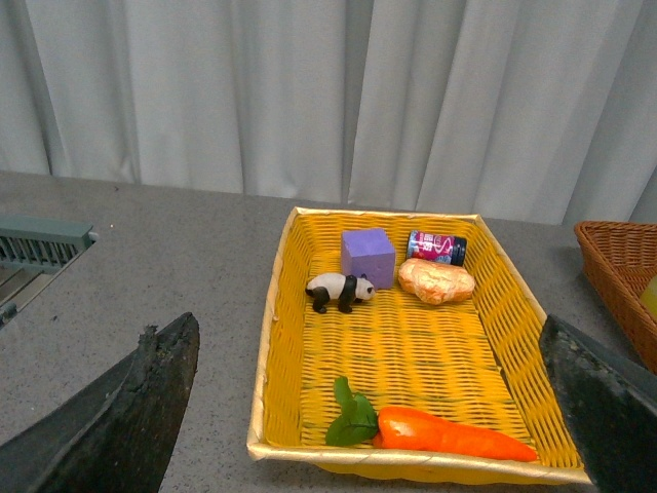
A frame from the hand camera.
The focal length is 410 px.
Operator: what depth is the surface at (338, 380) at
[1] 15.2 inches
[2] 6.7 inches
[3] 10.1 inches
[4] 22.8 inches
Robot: 1
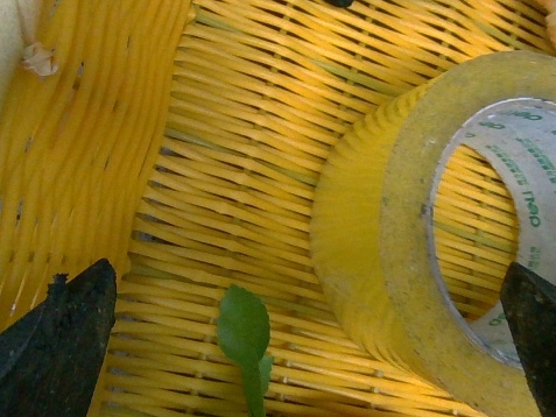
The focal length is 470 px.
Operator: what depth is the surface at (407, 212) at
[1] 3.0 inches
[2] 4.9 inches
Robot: 2
